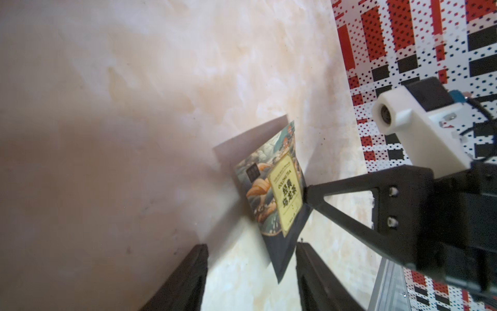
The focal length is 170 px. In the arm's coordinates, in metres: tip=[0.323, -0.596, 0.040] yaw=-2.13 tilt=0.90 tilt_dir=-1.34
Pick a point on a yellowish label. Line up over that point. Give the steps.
Yellowish label: pixel (283, 179)
Going straight down, the gripper lands at: (227, 241)
Gap right in the picture ~ 0.050 m
Gap up in the picture ~ 0.036 m
Picture right, in the arm's axes = (cos(yaw), sin(yaw)) = (cos(-2.13), sin(-2.13)) = (-0.531, -0.848)
Picture up, in the arm's axes = (-sin(yaw), cos(yaw)) = (0.848, -0.531)
Move = gap right * picture right + gap up * picture up = 0.050 * (-0.531, -0.848) + 0.036 * (0.848, -0.531) = (0.004, -0.062) m
Goal = tip + move = (0.323, -0.596) + (0.004, -0.062) = (0.327, -0.658) m
Distance to move = sqrt(0.004**2 + (-0.062)**2) = 0.062 m
Lined up before the move (within 0.02 m)? 0.062 >= 0.02, so no
